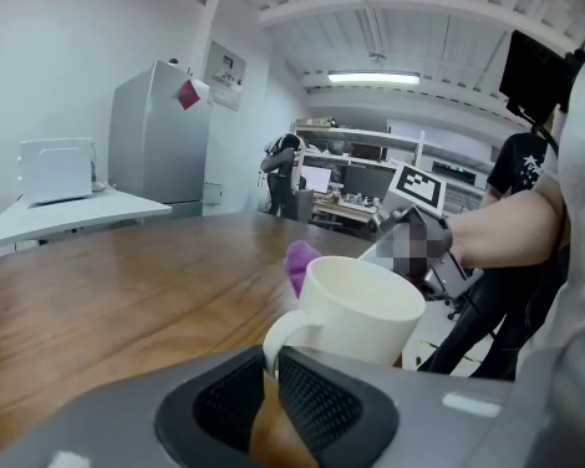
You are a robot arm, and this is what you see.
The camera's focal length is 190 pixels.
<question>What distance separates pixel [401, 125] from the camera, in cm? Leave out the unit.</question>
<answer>301.2</answer>
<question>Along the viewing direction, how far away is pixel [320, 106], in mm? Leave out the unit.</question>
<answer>3193</answer>
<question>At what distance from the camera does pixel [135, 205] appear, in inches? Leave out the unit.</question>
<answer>19.7</answer>
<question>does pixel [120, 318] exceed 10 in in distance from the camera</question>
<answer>No</answer>
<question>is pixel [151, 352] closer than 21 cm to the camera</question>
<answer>Yes</answer>
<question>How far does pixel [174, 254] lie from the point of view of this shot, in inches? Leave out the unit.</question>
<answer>11.7</answer>
